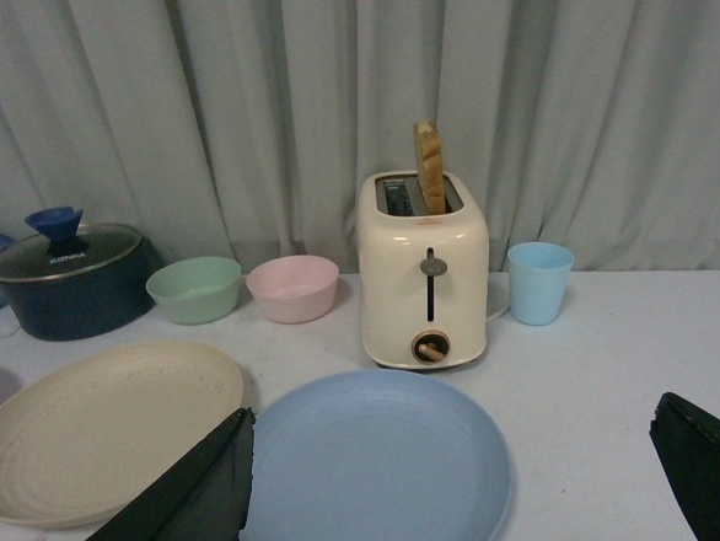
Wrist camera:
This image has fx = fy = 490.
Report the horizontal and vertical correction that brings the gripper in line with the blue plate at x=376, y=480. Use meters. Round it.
left: 0.02 m, down: 0.25 m
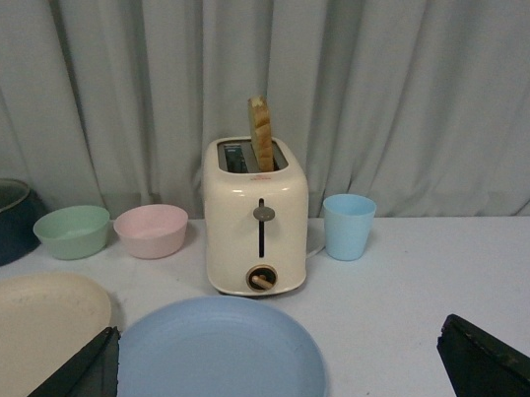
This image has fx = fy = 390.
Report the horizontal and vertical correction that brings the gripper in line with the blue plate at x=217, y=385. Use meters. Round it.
left: 0.02 m, down: 0.25 m
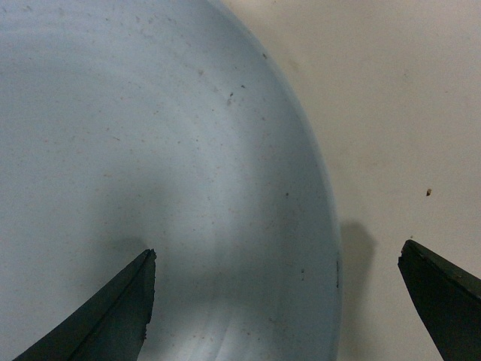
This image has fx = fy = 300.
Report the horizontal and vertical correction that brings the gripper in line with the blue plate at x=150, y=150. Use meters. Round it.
left: 0.04 m, up: 0.02 m
